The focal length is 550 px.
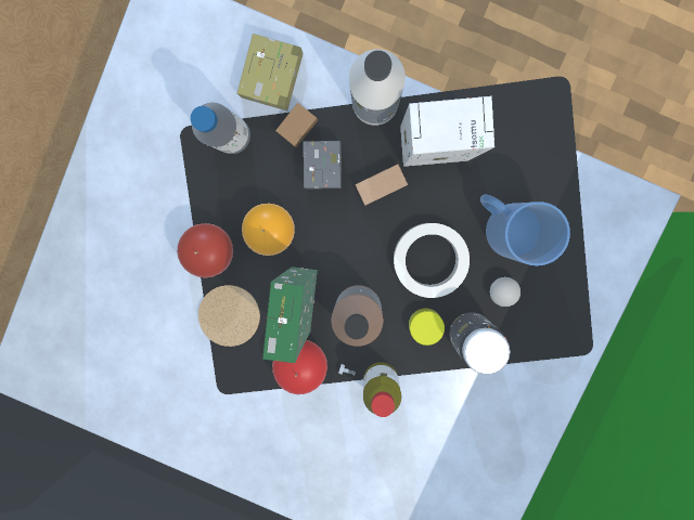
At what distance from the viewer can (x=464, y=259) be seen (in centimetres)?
78.4

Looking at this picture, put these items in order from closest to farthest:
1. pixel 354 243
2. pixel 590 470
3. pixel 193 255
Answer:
1. pixel 193 255
2. pixel 354 243
3. pixel 590 470

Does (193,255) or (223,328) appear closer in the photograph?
(193,255)

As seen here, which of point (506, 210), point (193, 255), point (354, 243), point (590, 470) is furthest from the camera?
point (590, 470)

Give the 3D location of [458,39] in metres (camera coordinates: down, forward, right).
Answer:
(-0.590, 1.463, 0.297)

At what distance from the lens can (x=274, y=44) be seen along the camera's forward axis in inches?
30.00

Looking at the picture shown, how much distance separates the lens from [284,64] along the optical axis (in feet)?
2.506

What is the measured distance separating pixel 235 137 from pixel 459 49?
0.950 meters

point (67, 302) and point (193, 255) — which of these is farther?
point (67, 302)

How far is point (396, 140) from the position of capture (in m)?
0.796

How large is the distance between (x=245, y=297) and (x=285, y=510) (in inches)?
13.45

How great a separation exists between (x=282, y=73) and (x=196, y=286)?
0.337 m

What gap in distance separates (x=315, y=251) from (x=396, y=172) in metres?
0.167

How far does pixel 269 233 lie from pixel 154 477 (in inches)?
18.04

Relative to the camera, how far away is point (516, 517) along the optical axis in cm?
84.0

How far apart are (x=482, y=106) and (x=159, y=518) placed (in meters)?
0.718

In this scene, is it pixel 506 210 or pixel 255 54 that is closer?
pixel 506 210

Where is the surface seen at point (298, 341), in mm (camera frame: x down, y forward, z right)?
(99, 663, -58)

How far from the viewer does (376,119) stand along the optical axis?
0.747 meters

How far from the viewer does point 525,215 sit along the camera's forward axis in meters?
0.795

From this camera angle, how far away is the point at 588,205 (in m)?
0.795

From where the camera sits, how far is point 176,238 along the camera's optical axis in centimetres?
82.2

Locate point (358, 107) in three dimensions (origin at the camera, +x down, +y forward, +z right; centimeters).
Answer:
(-19.8, 71.1, 1.5)
